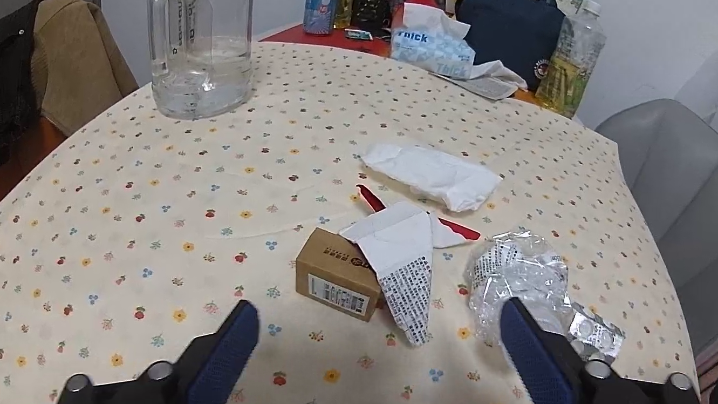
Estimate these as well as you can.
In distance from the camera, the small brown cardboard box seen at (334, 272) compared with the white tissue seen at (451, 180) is closer.
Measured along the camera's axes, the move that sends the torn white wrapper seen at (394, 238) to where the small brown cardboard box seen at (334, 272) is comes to 0.030 m left, 0.016 m down and 0.014 m back.
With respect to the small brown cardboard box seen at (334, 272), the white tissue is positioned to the right in the frame.
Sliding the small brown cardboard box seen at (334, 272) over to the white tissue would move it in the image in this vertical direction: up.
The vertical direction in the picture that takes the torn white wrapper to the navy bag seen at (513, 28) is up.
